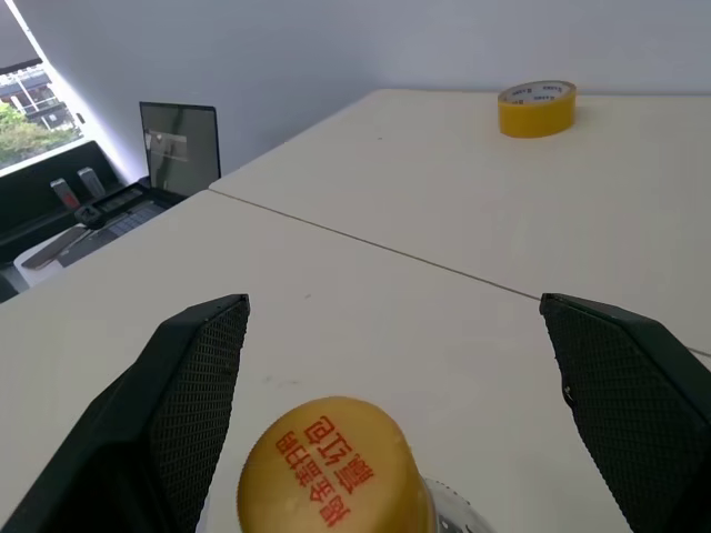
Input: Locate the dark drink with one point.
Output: not found
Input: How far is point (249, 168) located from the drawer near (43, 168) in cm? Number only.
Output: not in view
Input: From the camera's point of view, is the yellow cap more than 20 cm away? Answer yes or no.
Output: no
